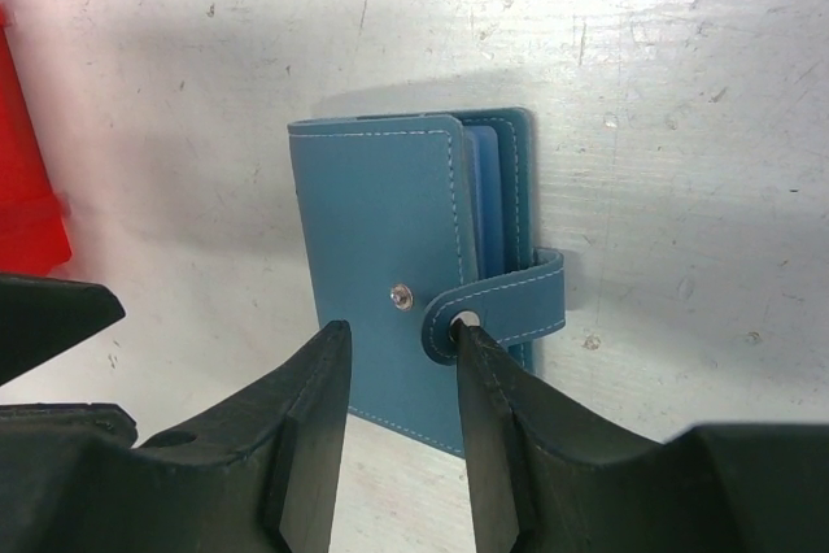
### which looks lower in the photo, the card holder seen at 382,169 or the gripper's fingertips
the gripper's fingertips

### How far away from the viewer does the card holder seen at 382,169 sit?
163 millimeters

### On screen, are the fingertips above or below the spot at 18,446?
above

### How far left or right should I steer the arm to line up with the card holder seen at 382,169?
6 millimeters to the left

